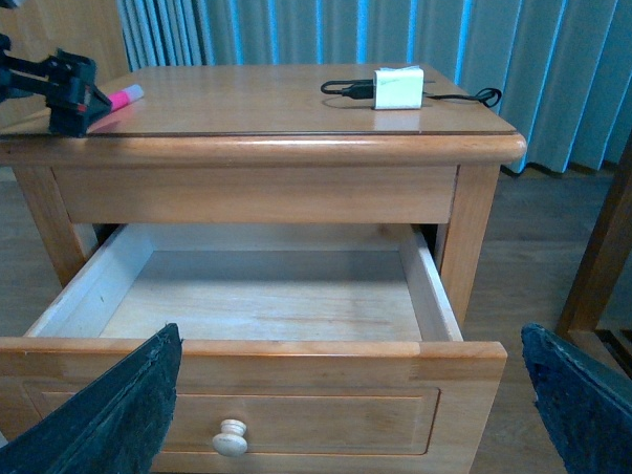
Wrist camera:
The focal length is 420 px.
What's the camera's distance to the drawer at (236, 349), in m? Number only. 0.269
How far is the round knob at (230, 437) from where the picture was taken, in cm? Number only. 28.4
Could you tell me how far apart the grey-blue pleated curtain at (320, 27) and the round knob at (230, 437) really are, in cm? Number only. 131.2
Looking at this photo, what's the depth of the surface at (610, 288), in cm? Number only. 72.2
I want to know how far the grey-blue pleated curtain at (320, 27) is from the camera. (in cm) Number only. 132.1
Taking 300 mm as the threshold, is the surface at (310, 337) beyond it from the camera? yep
